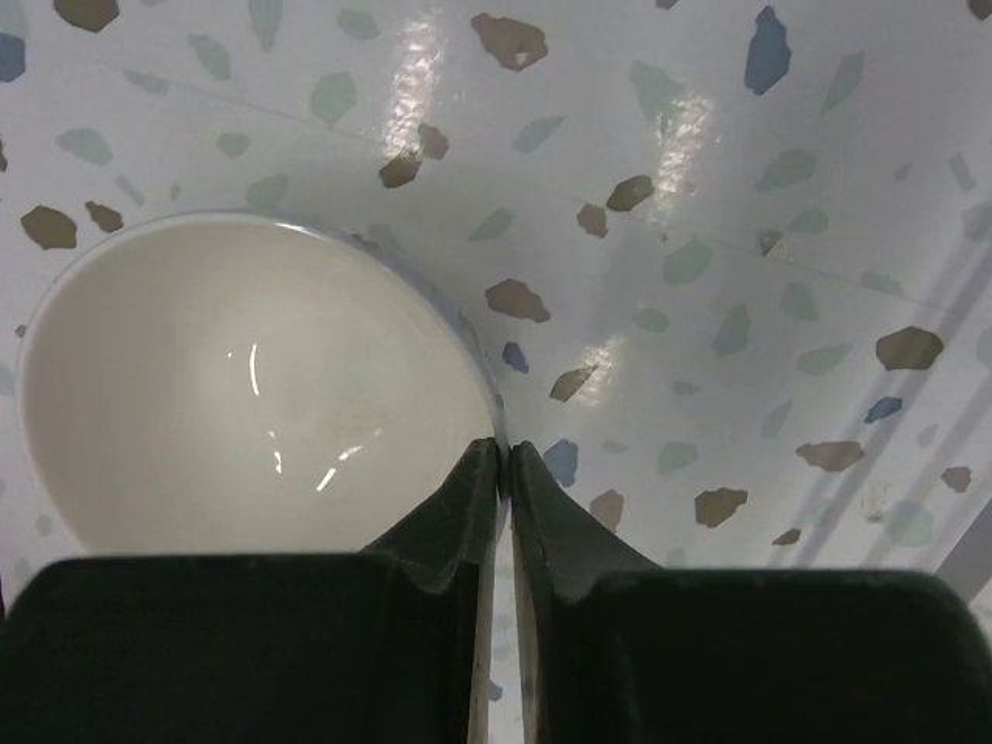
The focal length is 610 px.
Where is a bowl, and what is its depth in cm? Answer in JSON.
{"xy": [234, 389], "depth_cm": 18.2}
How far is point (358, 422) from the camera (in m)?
0.19
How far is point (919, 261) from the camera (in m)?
0.17
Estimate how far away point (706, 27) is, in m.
0.15
